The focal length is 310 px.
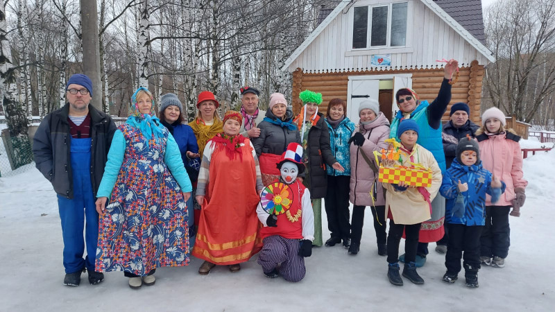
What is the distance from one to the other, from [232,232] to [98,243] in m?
1.19

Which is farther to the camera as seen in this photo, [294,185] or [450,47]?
[450,47]

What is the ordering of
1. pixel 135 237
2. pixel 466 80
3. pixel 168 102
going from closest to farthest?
pixel 135 237
pixel 168 102
pixel 466 80

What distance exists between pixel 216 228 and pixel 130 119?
4.37 ft

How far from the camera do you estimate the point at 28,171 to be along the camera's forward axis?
8172 millimetres

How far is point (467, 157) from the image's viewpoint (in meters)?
2.94

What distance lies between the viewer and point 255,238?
3.42m

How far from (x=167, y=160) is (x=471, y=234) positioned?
9.70ft

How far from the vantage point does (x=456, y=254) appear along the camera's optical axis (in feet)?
9.91

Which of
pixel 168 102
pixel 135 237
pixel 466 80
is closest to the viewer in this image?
pixel 135 237

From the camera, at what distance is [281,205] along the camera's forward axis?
10.1 feet

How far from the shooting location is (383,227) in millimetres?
3625

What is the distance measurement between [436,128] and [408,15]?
7.89 meters

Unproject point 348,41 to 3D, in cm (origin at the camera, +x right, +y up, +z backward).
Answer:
(227, 364, -1004)

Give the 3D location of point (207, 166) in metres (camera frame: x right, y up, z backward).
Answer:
(-0.74, -0.11, -3.29)

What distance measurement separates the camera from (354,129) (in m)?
3.85

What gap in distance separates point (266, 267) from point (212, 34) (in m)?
8.85

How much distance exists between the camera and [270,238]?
10.5 feet

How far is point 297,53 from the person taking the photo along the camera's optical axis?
33.6ft

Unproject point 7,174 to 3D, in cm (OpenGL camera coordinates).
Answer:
(-687, -47, -802)

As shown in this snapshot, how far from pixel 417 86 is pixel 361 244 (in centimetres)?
717

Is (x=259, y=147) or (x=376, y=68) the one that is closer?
(x=259, y=147)

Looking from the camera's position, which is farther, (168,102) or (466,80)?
(466,80)
